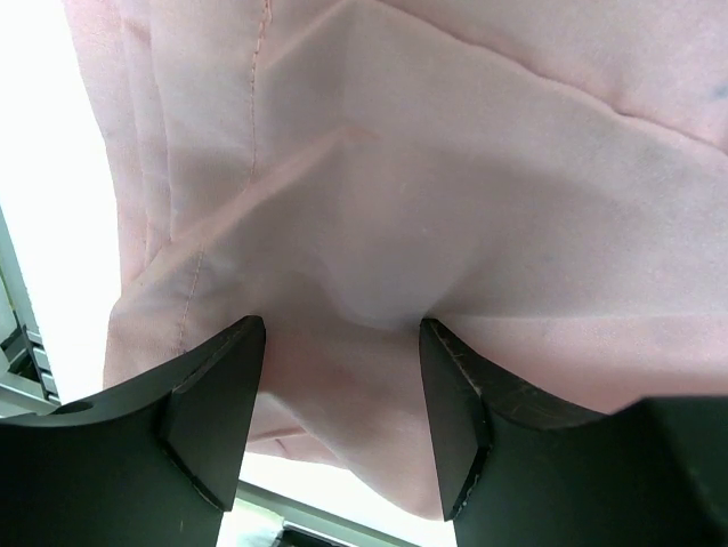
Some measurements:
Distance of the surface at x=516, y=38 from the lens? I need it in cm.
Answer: 9.3
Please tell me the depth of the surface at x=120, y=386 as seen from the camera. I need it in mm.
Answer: 88
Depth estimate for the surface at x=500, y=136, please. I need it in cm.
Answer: 10.5
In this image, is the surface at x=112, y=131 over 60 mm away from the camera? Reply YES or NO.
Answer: YES.
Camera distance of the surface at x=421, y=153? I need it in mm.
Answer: 112
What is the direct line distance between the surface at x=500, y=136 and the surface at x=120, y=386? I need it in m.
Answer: 0.099
